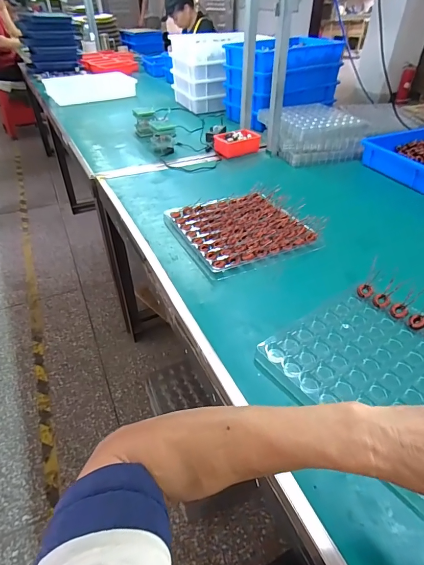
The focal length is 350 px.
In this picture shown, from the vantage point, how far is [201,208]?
2.933ft

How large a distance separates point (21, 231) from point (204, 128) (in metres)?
1.429

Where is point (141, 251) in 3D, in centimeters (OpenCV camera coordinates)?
(-15.7, -7.0, 77.3)

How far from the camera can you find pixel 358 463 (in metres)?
0.258

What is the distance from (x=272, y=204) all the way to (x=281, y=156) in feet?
1.291

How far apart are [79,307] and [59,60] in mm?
1764

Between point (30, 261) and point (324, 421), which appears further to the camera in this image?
point (30, 261)

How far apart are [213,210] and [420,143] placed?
795 millimetres

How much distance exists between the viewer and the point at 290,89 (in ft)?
4.687

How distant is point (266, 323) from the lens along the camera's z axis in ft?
2.024

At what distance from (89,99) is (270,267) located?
1.593 metres

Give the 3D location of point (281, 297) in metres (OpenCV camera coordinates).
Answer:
(0.134, 0.028, 0.672)

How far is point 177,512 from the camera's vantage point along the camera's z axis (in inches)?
39.45

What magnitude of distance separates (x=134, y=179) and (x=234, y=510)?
1.040 m

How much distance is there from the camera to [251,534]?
96.9 cm

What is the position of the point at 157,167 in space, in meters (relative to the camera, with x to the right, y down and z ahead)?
(-0.192, -0.402, 1.218)

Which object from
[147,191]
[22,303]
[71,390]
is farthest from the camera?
[22,303]

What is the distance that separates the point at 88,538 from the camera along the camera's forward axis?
205 mm

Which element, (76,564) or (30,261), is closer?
(76,564)

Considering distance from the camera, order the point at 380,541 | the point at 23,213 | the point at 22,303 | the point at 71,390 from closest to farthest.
the point at 380,541, the point at 71,390, the point at 22,303, the point at 23,213

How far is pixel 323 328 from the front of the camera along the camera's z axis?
58.6cm

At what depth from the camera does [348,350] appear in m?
0.556

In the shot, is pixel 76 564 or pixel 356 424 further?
pixel 356 424
